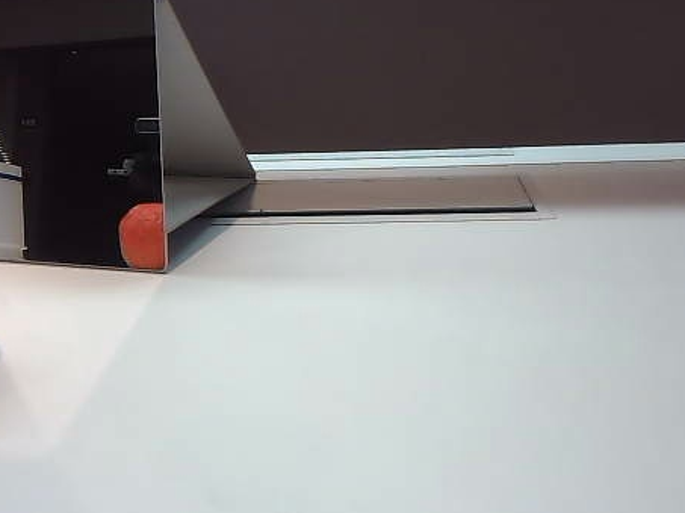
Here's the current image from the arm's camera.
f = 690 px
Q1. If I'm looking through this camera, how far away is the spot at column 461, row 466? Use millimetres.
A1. about 334 millimetres

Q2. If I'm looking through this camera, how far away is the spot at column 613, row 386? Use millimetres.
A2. about 388 millimetres

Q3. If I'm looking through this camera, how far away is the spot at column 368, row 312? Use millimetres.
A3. about 470 millimetres

